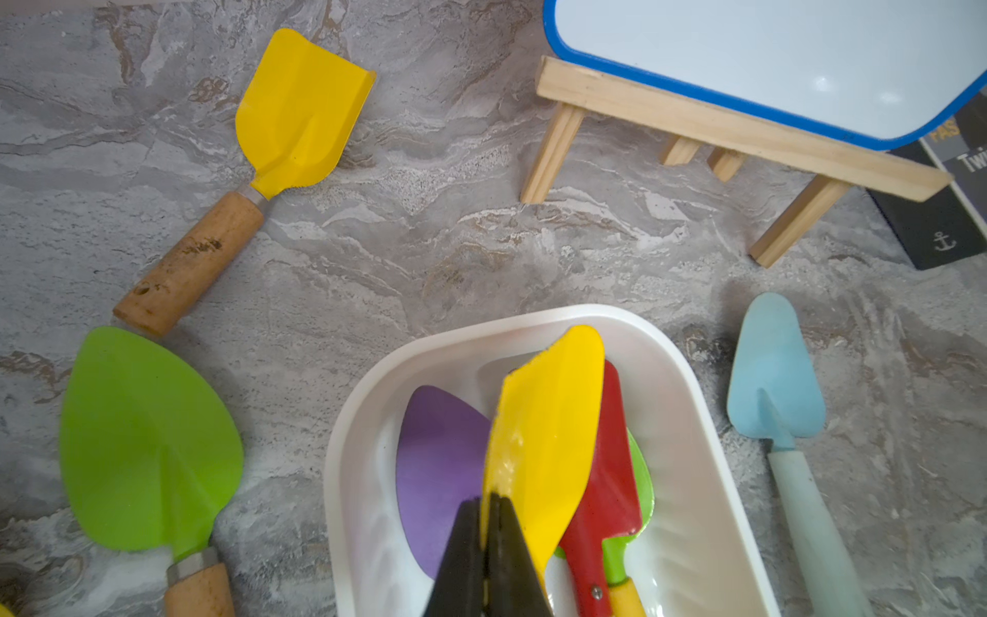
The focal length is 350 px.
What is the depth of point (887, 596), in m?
0.22
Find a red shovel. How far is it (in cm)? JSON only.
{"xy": [608, 512], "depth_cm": 18.3}
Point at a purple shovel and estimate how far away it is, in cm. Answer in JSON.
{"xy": [443, 438], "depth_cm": 17.4}
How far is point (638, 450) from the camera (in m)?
0.19
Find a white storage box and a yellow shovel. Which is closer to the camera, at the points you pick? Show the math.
White storage box: pixel (694, 560), depth: about 16.8 cm
Yellow shovel: pixel (306, 93), depth: about 21.1 cm
Compare the depths: 16.8 < 21.1
Closer: white storage box
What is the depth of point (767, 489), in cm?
22.1
